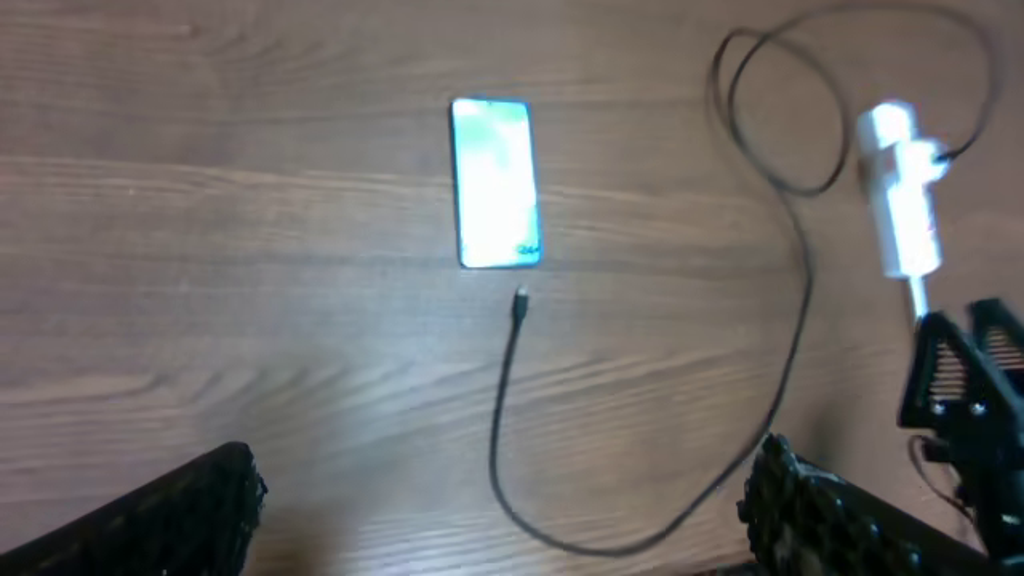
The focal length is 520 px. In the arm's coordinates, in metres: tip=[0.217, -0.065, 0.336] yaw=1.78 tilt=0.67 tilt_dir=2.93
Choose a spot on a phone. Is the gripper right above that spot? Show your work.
Phone: at (492, 135)
Spot straight below the gripper: (380, 387)
Offset right in the picture ≈ 0.088 m
Offset up in the picture ≈ 0.227 m
Picture right, in the arm's axes = (cos(yaw), sin(yaw)) = (cos(1.78), sin(1.78)) = (-0.208, 0.978)
Picture up, in the arm's axes = (-sin(yaw), cos(yaw)) = (-0.978, -0.208)
Move = offset right × picture right + offset up × picture up = 0.088 × (-0.208, 0.978) + 0.227 × (-0.978, -0.208) = (-0.240, 0.039) m
Goal = tip + move = (0.217, -0.065) + (-0.240, 0.039) = (-0.023, -0.026) m
Distance to move = √((-0.240)² + 0.039²) = 0.243 m
Lined up (within 0.02 m)? 0.243 ≥ 0.02, so no
